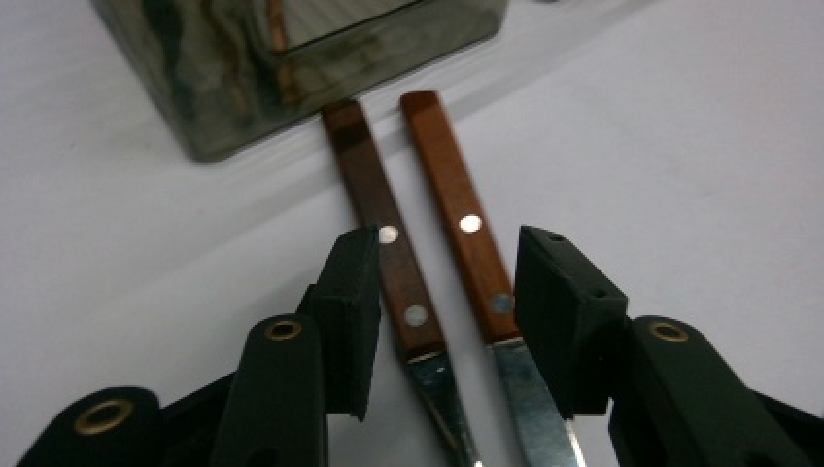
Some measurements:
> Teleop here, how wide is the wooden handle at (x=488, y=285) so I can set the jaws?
1.3cm.
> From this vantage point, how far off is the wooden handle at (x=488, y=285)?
12.6cm.
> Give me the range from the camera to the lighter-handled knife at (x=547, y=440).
11.4cm.
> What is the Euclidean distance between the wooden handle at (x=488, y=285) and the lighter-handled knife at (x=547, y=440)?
4.5cm.
